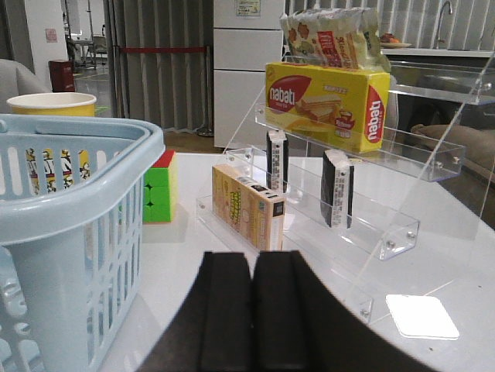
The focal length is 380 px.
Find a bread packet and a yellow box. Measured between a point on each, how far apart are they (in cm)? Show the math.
Bread packet: at (334, 38), depth ≈ 49.7 cm
Yellow box: at (336, 106), depth ≈ 46.7 cm
Offset in the image plane ≈ 9.3 cm
Depth offset = 49.7 - 46.7 = 3.0 cm
Distance = √(offset in the image plane² + depth offset²) = √(9.3² + 3.0²) = 9.8 cm
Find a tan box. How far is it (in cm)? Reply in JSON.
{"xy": [248, 205], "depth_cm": 50.3}
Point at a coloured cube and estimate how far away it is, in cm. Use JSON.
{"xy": [160, 177], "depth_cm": 55.7}
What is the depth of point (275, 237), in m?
0.481
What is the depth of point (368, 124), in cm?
44.1
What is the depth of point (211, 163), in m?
0.860
